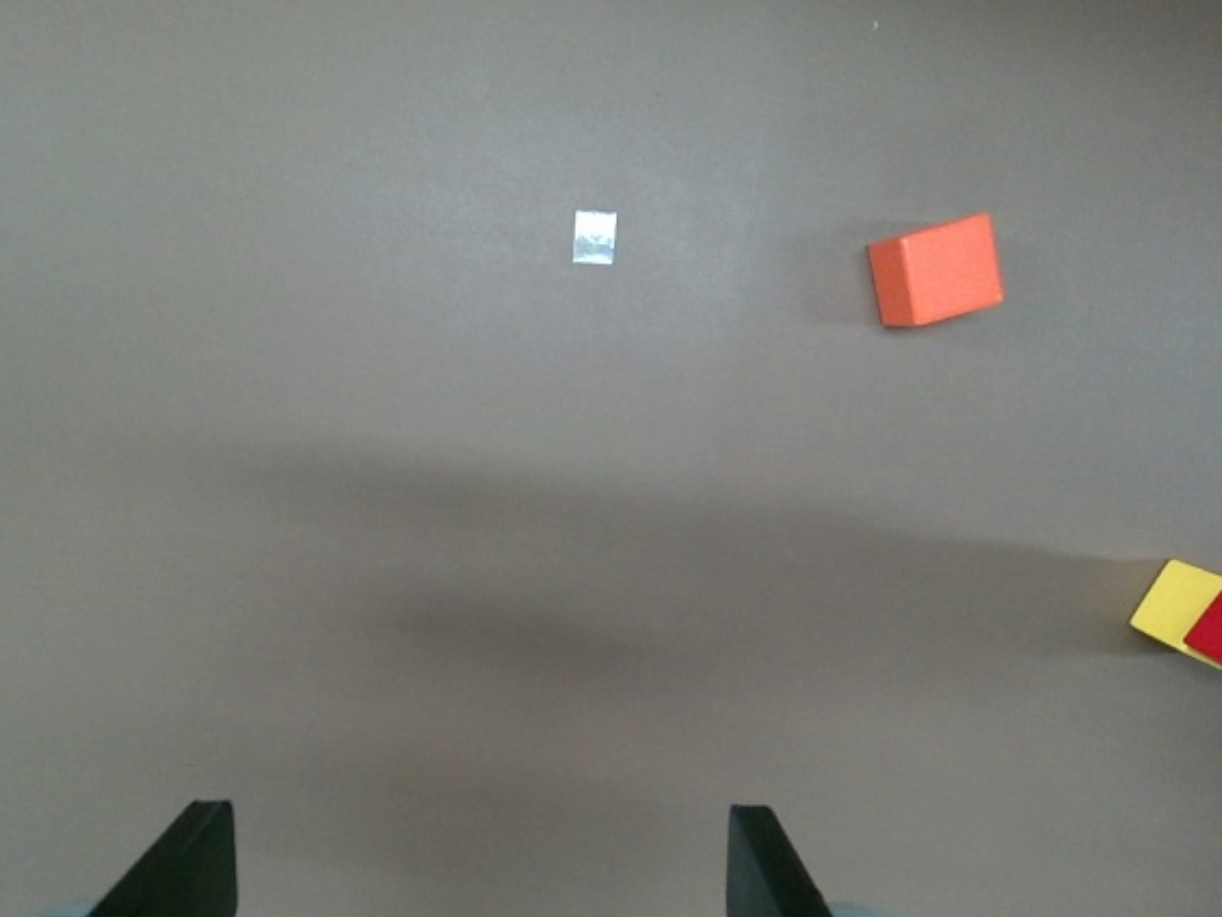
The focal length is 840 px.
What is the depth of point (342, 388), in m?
0.52
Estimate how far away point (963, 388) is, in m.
0.51
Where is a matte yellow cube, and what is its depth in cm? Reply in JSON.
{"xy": [1186, 589], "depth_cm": 51.2}
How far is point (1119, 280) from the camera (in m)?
0.50
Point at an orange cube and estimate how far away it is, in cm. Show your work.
Pixel: (935, 271)
Edge pixels: (926, 230), (948, 315)
Apparent span = sqrt((948 - 926)^2 + (315 - 230)^2) = 88 px
Actual span: about 4.8 cm
Distance = focal length * actual span / apparent span = 840 * 4.8 / 88 = 45.8 cm
